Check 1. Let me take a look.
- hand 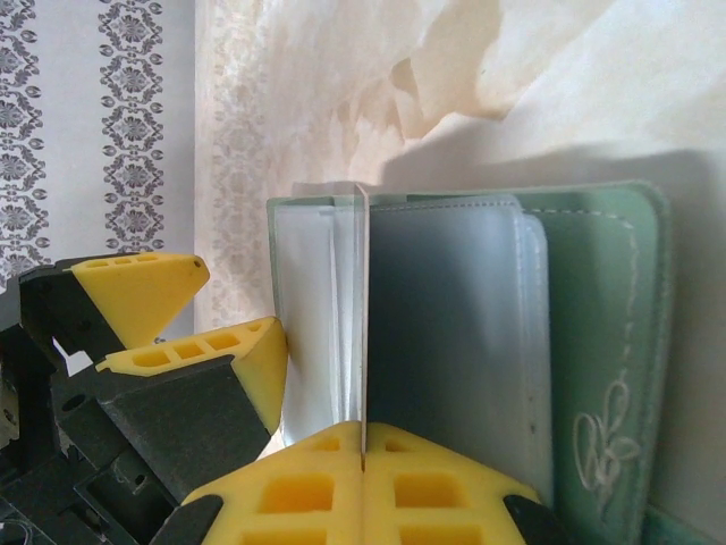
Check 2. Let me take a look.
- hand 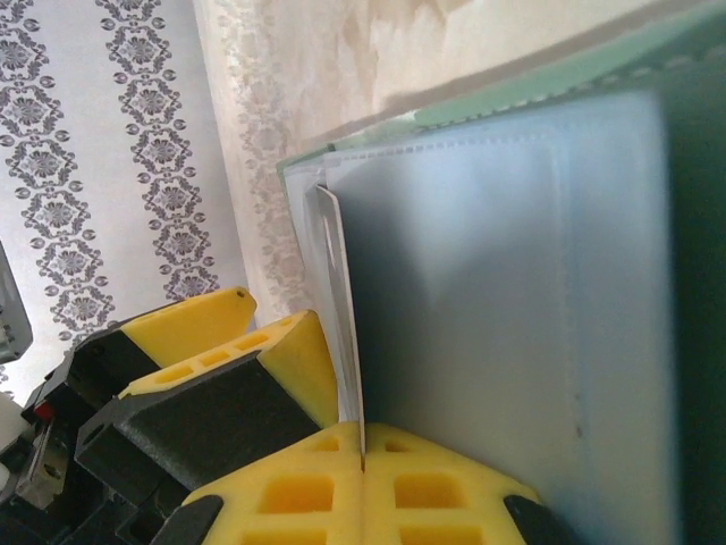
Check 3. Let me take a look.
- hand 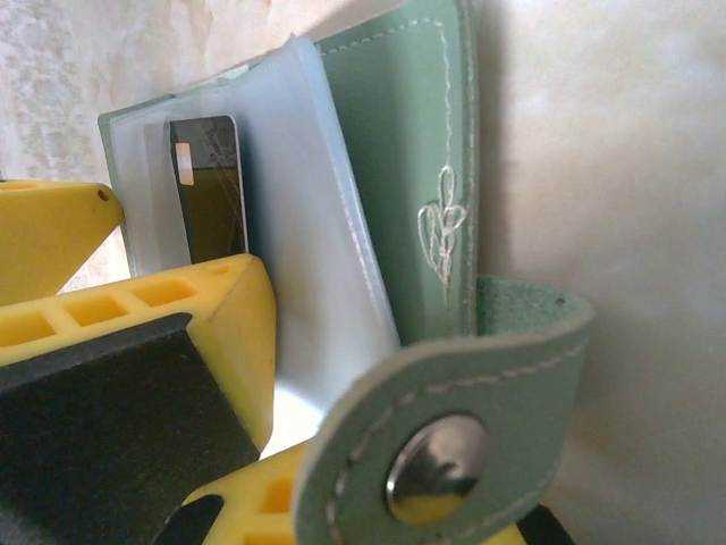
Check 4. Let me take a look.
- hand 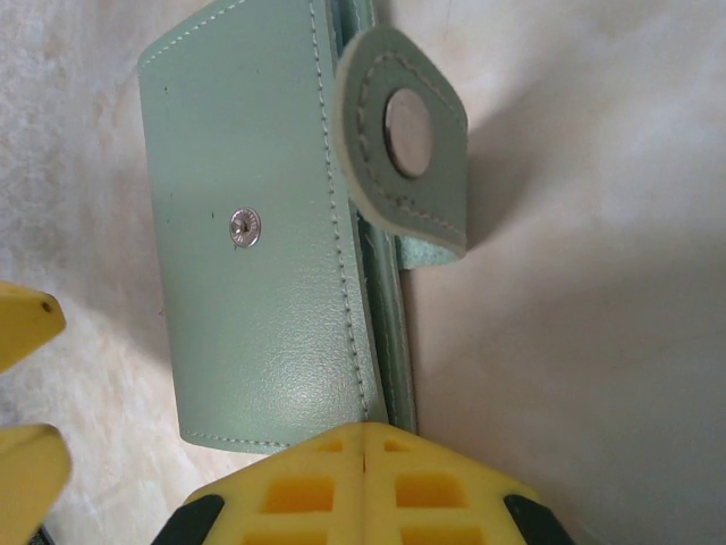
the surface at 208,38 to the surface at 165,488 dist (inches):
6
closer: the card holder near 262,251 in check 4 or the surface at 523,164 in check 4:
surface at 523,164 in check 4
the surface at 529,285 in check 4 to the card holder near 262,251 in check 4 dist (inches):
2
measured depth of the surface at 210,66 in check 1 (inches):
16
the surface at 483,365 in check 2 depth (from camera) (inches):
3
